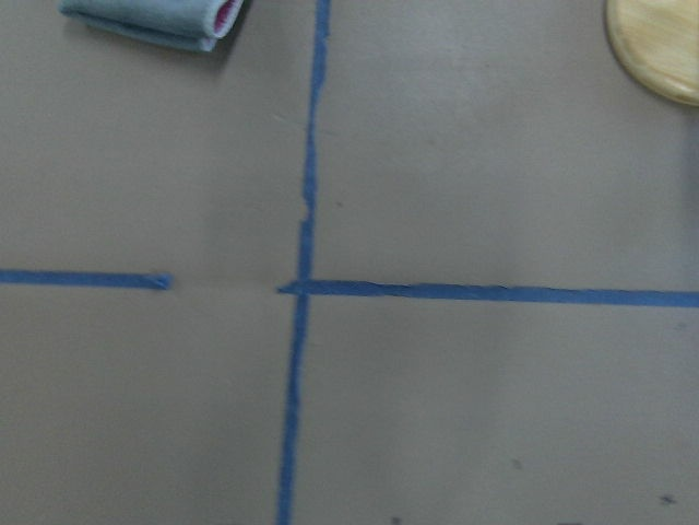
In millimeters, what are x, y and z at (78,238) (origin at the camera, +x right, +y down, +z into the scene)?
(-193, -15, 356)

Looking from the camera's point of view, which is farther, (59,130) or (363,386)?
(59,130)

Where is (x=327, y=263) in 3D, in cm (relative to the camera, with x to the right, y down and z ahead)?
(-1.6, 0.1, 34.3)

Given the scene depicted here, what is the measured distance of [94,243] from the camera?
355 mm

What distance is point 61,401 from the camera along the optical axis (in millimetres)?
345

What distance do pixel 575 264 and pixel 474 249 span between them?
6.6cm

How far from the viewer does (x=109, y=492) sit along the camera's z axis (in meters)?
0.336

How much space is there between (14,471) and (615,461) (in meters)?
0.397

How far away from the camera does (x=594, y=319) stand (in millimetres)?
328

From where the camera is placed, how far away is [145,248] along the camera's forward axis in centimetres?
35.3

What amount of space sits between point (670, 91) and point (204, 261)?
334mm

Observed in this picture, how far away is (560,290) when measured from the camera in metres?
0.331

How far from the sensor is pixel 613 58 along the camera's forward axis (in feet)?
1.133

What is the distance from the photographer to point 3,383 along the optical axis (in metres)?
0.349

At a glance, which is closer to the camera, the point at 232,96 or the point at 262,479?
the point at 262,479

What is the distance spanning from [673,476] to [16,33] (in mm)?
551

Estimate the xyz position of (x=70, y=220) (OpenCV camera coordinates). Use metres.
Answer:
(-0.199, -0.029, 0.358)

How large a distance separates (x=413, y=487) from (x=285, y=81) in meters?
0.288

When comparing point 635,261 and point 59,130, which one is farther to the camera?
point 59,130

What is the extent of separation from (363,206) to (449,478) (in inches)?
7.34

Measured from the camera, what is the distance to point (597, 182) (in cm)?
33.7
